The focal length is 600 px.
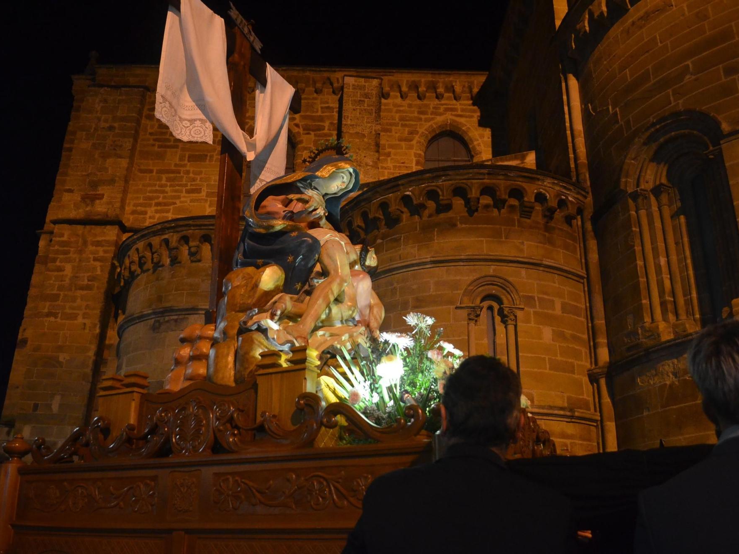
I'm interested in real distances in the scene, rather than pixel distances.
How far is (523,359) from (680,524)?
30.6 ft

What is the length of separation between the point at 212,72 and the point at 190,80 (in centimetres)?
22

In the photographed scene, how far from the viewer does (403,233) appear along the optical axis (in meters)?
11.9

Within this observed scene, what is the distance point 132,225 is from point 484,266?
447 inches

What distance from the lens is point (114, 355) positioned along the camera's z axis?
15971 mm

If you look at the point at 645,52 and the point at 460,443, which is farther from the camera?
the point at 645,52

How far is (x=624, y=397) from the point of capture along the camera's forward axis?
10069mm

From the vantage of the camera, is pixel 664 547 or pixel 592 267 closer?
pixel 664 547

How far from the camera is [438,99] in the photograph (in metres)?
19.5

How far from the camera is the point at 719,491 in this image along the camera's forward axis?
1.38 metres

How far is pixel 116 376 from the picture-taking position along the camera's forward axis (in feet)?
11.3

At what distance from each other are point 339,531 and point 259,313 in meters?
1.81

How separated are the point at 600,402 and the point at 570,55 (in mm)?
7301

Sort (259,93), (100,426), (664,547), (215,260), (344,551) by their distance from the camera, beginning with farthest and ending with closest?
(259,93), (215,260), (100,426), (344,551), (664,547)

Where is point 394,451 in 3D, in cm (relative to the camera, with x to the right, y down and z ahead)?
(10, 69, 238)

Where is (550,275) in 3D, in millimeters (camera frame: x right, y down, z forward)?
(3427, -32, 11328)

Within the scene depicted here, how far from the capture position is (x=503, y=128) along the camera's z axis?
19.3 meters

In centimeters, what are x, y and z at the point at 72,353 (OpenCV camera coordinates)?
(-782, 201, 1586)

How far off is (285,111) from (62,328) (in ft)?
39.9

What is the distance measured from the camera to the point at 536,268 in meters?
11.3

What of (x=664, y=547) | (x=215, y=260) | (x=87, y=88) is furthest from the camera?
(x=87, y=88)

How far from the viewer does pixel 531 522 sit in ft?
5.02

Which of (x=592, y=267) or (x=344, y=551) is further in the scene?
(x=592, y=267)
